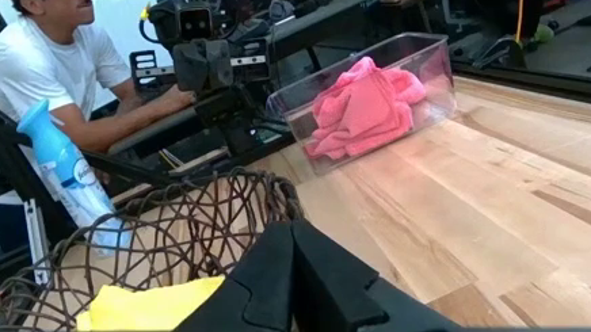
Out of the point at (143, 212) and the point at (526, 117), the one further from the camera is the point at (143, 212).
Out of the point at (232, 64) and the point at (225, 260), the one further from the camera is the point at (232, 64).
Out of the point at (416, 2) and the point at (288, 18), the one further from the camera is the point at (416, 2).
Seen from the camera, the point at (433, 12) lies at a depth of 2.83m.
